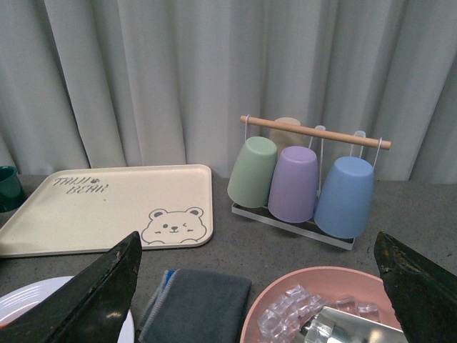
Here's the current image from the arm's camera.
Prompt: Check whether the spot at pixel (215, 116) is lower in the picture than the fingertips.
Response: No.

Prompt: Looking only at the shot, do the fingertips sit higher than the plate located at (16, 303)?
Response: Yes.

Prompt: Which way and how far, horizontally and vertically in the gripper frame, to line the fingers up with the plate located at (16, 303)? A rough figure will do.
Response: It's 0.28 m left and 0.26 m down in the gripper's frame.

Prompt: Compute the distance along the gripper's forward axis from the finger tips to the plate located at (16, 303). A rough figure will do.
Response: About 0.16 m along the axis.

